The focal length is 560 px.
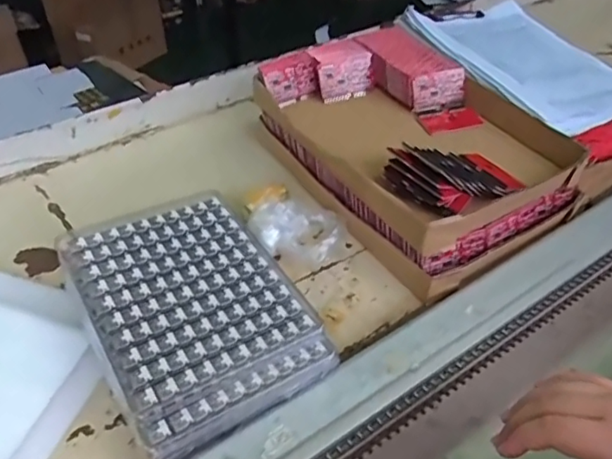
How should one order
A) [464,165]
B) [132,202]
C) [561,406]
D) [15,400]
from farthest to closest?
[132,202], [464,165], [15,400], [561,406]

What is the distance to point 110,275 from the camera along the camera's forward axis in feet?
1.503

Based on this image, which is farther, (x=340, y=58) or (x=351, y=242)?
(x=340, y=58)

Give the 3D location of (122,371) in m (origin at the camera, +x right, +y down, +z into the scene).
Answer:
(-0.130, 0.101, 0.400)

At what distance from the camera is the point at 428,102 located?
0.665 m

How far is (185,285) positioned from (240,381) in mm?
95

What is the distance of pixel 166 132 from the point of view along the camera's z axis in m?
0.712

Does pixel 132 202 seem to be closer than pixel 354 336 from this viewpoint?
No

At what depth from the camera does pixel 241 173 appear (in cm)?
75.7

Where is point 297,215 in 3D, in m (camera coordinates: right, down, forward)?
(-0.008, -0.014, 0.555)

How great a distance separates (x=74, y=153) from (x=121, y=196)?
75 mm

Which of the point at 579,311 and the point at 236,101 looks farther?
the point at 236,101

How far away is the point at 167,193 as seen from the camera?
735 millimetres

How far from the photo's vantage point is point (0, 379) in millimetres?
419

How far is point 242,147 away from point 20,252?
30.6cm

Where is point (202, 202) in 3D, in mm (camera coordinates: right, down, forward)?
(-97, -25, 531)

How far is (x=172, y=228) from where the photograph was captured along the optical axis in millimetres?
504

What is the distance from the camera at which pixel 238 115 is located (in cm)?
73.1

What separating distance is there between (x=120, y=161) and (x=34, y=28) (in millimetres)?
2257

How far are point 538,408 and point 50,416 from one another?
0.344 metres

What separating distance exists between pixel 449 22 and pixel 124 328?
64.9 cm

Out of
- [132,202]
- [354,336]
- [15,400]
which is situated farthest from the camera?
[132,202]

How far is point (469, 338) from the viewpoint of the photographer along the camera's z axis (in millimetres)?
466
